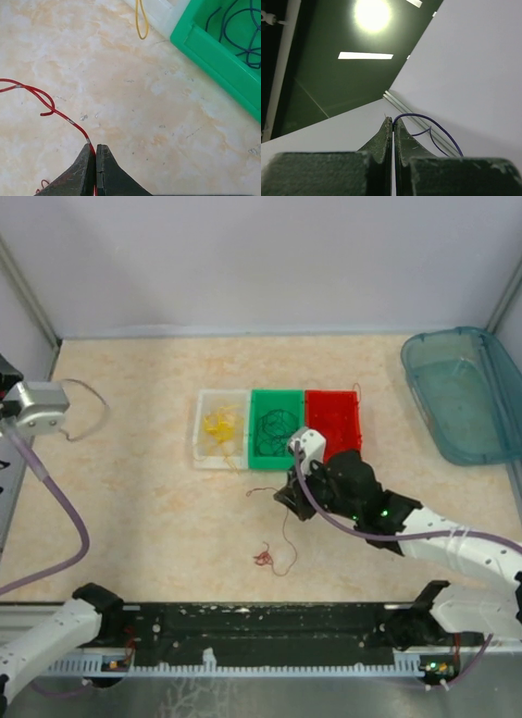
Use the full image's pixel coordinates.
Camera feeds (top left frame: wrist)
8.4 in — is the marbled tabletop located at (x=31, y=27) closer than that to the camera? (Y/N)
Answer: N
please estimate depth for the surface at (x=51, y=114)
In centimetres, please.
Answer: 29.3 cm
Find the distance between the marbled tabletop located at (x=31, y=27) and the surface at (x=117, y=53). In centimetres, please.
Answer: 12.8 cm
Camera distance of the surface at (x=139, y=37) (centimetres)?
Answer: 30.3 cm
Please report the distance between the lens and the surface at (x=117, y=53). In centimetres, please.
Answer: 30.2 cm
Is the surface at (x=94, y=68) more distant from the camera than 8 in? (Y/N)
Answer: Y
